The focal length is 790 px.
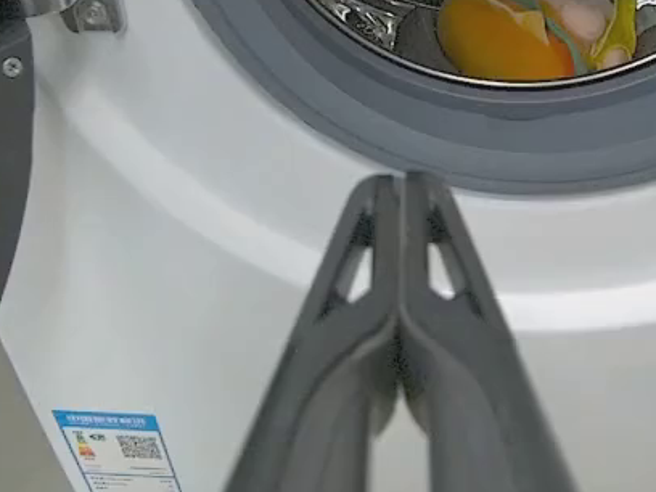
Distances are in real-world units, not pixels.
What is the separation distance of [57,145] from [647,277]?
31.1cm

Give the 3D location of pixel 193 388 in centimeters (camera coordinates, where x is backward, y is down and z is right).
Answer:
(-50.7, 8.6, -8.2)

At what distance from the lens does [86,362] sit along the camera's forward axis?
0.502 metres

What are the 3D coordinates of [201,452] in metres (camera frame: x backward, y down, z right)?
(-0.555, 0.136, -0.084)

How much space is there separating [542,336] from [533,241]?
0.056 m

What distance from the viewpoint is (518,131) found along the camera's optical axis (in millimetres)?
408

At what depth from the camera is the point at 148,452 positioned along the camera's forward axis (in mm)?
562

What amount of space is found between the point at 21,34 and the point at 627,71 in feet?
1.023

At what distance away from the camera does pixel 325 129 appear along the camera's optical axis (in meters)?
0.384

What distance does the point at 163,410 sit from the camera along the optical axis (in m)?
0.525

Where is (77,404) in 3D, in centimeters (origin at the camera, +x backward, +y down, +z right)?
(-53.4, 9.9, -15.8)

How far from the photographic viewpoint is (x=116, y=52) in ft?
1.218

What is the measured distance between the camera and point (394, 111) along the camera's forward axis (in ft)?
1.273

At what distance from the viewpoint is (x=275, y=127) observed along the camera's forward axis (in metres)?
0.391

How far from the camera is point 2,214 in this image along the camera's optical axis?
0.336 meters

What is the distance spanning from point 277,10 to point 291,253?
0.136 metres
